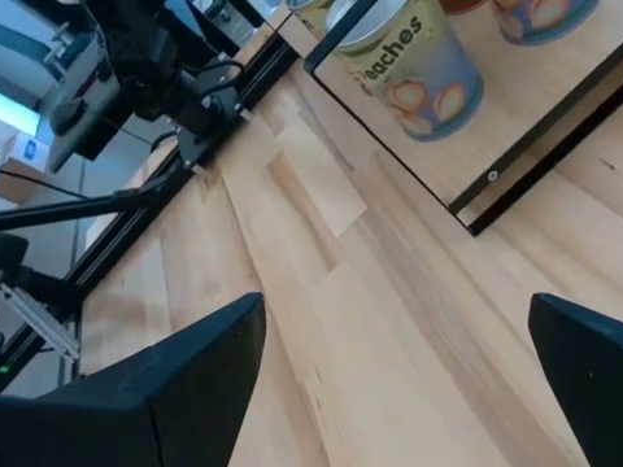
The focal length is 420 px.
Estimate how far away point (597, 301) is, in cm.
24.4
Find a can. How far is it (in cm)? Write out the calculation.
Location: (400, 52)
Opposite edges: (381, 100), (453, 31)
Size in the image = √((453 − 381)² + (100 − 31)²) = 100 px
Real size ≈ 6.0 cm
Distance from the camera = focal length × real size ÷ size in the image = 420 × 6.0 ÷ 100 = 25.2 cm
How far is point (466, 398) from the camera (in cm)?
26.4
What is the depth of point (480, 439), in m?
0.250
